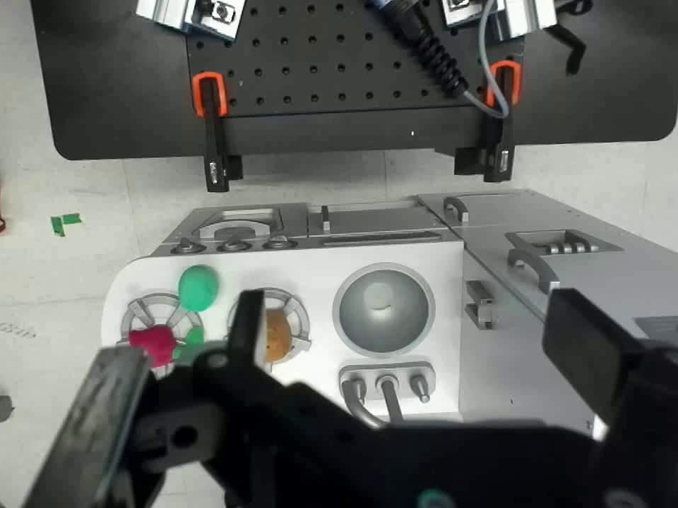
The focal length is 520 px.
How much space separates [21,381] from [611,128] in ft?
4.864

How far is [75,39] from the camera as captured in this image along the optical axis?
0.677m

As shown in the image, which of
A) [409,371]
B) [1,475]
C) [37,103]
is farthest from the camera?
[1,475]

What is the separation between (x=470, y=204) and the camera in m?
1.049

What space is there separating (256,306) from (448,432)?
65mm

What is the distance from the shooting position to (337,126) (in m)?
0.719

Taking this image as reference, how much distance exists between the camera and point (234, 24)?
674 mm

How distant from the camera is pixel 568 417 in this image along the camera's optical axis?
1.632ft

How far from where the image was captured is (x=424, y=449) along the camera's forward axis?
0.282 feet

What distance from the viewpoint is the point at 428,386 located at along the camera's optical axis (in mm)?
847

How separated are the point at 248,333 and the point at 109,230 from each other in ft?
4.114

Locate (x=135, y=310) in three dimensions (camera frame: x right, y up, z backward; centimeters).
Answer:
(-31.7, -8.8, -79.3)

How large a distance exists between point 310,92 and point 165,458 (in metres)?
0.648

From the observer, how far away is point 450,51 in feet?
2.265

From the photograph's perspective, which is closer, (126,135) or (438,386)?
(126,135)

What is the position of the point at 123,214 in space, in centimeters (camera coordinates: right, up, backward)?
(-52.5, 9.6, -124.4)

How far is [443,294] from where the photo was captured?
0.823 m

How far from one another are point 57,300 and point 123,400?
4.553ft

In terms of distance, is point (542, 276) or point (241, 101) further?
point (241, 101)

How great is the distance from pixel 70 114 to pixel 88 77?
57mm

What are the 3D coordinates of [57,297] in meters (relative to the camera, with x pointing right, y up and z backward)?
(-0.722, -0.112, -1.300)

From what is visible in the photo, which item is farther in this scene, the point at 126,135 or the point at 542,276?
the point at 126,135

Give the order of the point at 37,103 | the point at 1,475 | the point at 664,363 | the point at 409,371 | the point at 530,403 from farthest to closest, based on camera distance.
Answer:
1. the point at 1,475
2. the point at 37,103
3. the point at 409,371
4. the point at 530,403
5. the point at 664,363
